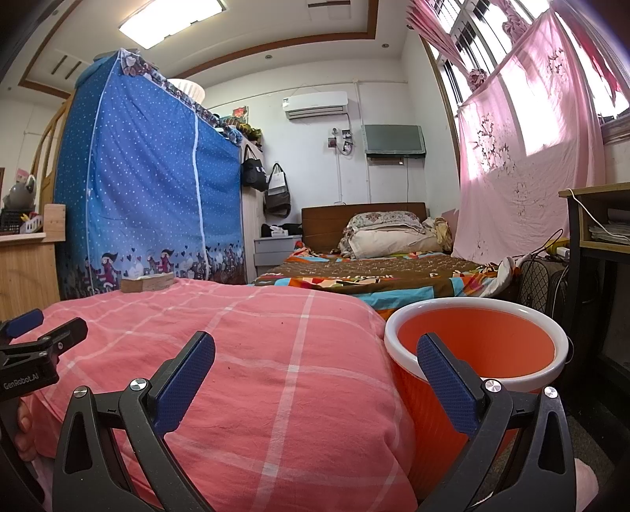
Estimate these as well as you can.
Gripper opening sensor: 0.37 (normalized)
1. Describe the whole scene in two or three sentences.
This is a bedroom with white walls, a bed with a wooden headboard and a bright window covered by a pink curtain. A blue patterned cover hangs over a tall piece of furniture on the left. In the foreground, dark gripper jaws reach over a pink checked cloth and an orange bucket.
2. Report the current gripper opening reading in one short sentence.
The gripper opening reads 0.37 (normalized).
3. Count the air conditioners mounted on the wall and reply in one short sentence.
There is one air conditioner on the wall.
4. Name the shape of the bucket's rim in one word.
Round
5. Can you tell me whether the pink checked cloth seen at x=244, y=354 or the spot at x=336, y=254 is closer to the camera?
The nearer one is the pink checked cloth seen at x=244, y=354.
